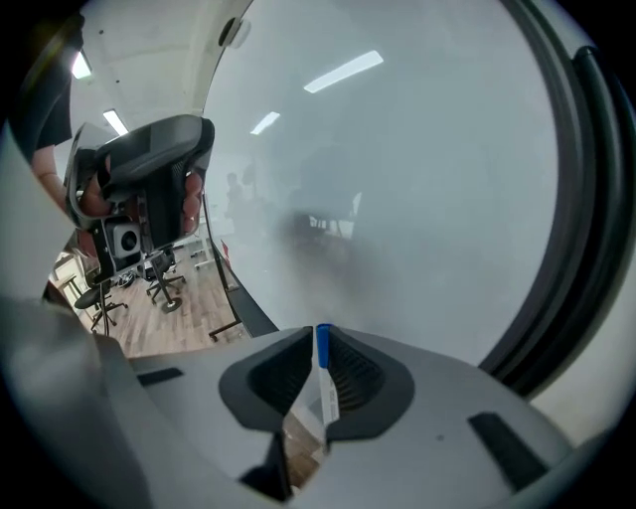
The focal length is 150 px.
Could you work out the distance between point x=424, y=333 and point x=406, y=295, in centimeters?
2.9
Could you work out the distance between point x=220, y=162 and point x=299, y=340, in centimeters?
51.9
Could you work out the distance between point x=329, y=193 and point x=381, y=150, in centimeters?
5.0
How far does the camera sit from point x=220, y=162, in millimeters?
361
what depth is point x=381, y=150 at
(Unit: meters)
0.076
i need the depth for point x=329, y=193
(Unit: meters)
0.114
